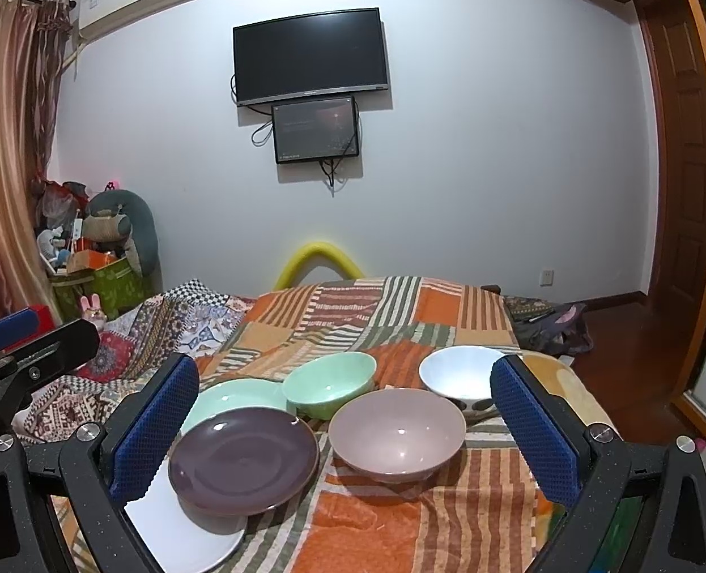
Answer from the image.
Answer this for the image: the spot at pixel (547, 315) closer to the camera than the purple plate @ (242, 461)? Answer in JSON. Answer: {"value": false}
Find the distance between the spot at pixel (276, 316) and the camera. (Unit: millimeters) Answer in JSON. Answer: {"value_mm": 949}
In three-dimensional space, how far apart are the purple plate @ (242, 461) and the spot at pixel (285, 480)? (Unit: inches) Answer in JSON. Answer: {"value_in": 2.8}
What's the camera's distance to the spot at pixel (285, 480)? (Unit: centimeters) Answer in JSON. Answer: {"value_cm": 34.6}
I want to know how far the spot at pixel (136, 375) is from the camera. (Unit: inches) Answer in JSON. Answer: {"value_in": 33.7}
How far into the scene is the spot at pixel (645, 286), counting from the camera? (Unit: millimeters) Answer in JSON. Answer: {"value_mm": 1736}
